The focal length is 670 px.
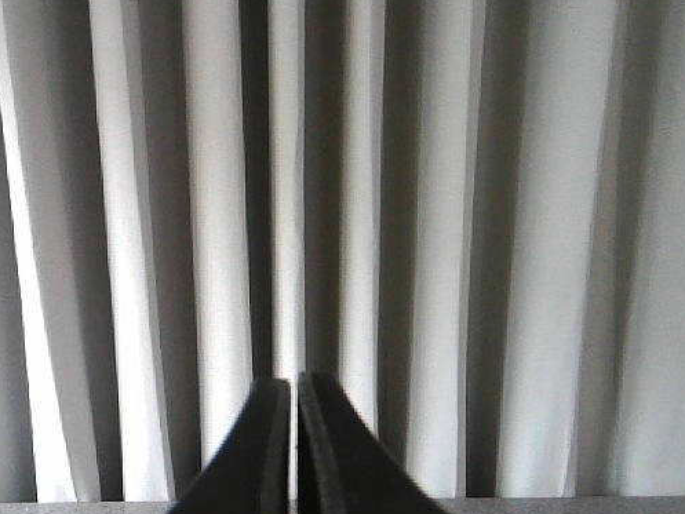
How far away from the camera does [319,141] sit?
2.282 ft

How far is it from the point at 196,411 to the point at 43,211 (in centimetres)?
28.5

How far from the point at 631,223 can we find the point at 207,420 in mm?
508

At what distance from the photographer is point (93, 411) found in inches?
29.61

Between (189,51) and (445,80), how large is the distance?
25.6 centimetres

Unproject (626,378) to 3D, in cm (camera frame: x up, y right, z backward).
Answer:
(-13.4, 31.4, -77.4)

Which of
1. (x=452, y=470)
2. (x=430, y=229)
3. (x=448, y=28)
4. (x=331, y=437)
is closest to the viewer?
(x=331, y=437)

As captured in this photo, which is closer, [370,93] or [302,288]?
[370,93]

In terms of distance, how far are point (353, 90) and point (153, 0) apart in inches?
8.84

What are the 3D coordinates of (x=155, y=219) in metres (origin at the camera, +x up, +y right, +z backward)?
(0.040, -0.200, -0.711)

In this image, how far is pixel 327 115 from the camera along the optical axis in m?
0.69

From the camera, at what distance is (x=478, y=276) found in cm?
74.0

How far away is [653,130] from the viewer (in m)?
0.71

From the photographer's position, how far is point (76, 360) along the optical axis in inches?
28.68

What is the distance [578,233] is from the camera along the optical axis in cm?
70.2

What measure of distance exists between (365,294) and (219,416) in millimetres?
217

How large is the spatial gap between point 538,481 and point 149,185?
0.54 meters

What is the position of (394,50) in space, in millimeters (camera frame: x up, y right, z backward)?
(206, 52, -678)

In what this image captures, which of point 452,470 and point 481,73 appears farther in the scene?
point 452,470

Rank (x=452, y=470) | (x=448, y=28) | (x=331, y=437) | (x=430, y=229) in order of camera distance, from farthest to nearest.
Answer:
(x=452, y=470), (x=430, y=229), (x=448, y=28), (x=331, y=437)

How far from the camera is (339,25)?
0.66 meters

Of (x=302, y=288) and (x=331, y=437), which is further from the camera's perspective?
(x=302, y=288)

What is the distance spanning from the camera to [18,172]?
2.160 ft
